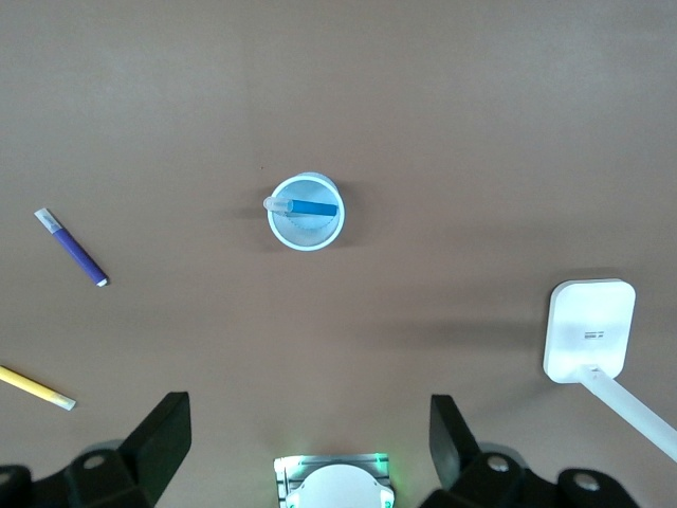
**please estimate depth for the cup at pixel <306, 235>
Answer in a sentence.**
Its depth is about 540 mm.

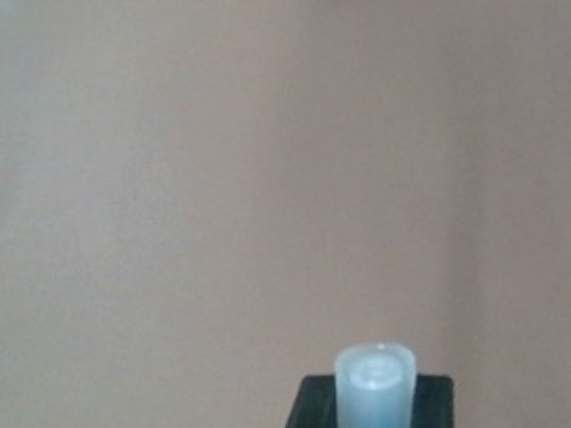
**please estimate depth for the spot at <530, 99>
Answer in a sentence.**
Its depth is about 349 mm.

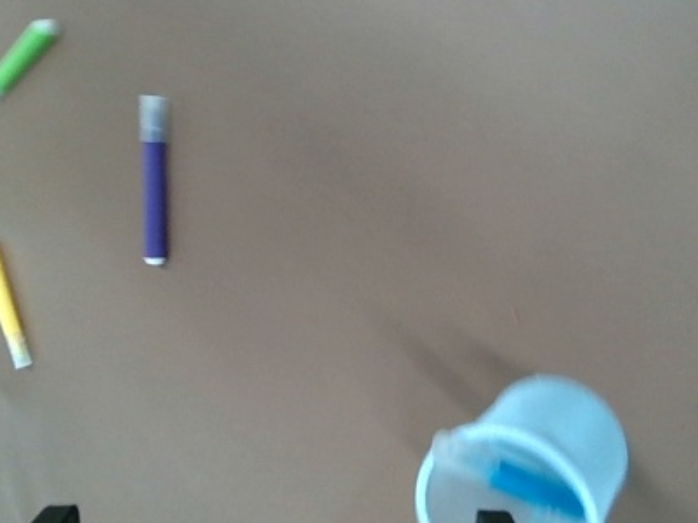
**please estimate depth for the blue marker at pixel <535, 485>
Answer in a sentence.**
Its depth is about 337 mm.

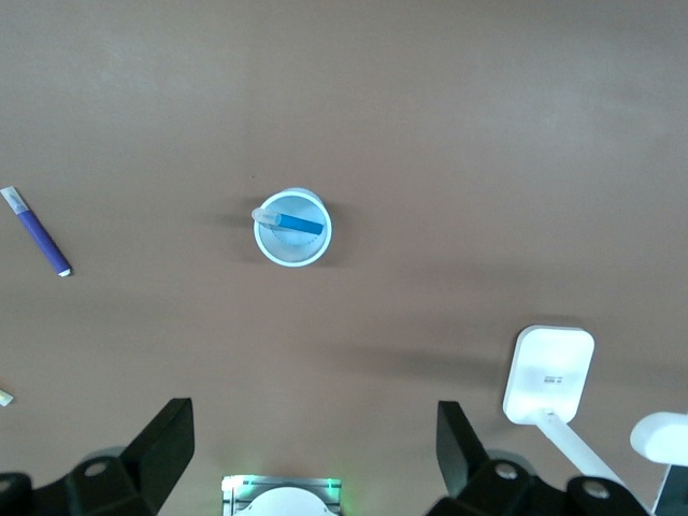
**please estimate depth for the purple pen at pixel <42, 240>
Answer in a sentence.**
Its depth is about 558 mm.

